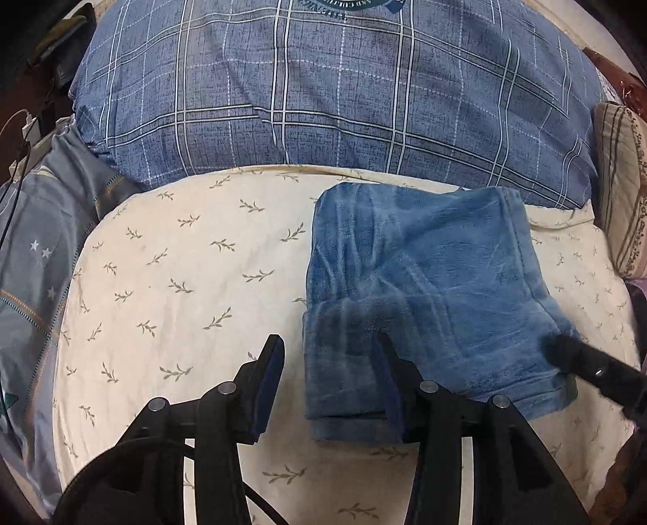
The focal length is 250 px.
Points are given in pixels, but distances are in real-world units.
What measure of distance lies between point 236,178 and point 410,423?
0.289 m

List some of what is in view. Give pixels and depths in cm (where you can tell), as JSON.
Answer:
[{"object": "large blue plaid pillow", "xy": [344, 89], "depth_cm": 25.8}, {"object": "cream leaf-print cover", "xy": [182, 282], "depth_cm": 20.2}, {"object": "grey starred cloth", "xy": [28, 263]}, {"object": "striped beige cushion", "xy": [618, 194]}, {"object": "blue denim pants", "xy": [425, 291], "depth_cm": 14.7}]

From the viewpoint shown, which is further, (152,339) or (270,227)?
(270,227)

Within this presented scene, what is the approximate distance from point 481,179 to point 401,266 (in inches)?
10.73

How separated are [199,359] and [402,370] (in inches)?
5.83

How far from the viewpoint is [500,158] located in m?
0.279

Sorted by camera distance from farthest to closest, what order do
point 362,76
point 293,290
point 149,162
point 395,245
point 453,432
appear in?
point 149,162
point 362,76
point 293,290
point 395,245
point 453,432

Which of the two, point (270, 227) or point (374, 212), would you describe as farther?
point (270, 227)

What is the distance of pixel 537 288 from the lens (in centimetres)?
13.8

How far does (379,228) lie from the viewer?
0.561 feet

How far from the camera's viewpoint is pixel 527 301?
0.134m

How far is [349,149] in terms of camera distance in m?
0.302

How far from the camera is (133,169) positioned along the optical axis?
12.34 inches

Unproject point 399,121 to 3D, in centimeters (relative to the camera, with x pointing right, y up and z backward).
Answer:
(9.8, 19.9, -27.6)

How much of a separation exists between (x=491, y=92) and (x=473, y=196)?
236 mm

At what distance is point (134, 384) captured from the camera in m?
0.144

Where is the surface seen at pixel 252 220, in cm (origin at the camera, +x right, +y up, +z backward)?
(-7.2, 5.4, -24.4)

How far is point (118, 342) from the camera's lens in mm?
162
